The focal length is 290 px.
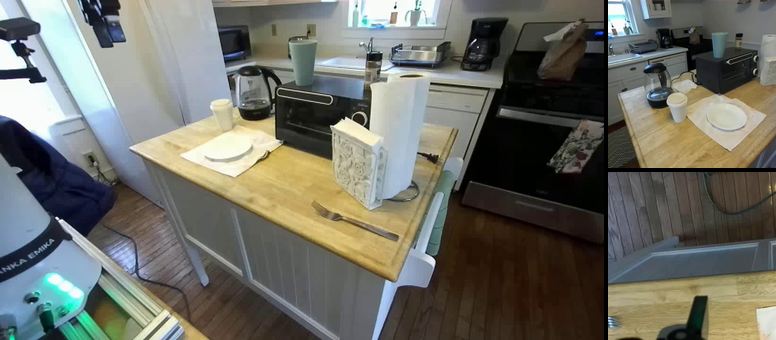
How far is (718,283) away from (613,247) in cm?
126.3

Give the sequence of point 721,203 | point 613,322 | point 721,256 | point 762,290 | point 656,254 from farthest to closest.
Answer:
point 721,203, point 656,254, point 721,256, point 613,322, point 762,290

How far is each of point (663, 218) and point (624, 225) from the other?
0.23 meters

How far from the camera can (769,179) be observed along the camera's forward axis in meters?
1.39

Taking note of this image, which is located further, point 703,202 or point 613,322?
point 703,202

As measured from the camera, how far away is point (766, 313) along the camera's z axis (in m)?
0.55

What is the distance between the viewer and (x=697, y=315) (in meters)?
0.13

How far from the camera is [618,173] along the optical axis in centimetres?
160.0

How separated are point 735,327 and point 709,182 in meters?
1.04

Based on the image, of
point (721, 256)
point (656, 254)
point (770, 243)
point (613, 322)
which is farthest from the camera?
point (656, 254)

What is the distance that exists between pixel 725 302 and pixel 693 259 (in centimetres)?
33.8

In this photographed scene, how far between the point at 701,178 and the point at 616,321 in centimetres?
101.7

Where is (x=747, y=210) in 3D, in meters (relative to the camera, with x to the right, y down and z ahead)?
(0.283, -0.230, 1.463)

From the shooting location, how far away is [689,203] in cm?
153.7

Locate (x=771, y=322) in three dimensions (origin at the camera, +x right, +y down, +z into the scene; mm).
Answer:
(157, 132, 549)

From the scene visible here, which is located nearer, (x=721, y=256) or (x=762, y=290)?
(x=762, y=290)

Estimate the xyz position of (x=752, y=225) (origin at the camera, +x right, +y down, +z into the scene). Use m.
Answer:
(0.311, -0.156, 1.477)

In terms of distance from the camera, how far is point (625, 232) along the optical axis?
167.6 centimetres

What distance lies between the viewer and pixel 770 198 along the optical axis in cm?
141.4

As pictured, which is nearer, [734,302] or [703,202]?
[734,302]

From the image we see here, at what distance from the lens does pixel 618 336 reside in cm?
65.3

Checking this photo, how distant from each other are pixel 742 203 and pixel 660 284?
38.32 inches

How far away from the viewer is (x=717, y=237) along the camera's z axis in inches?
60.86
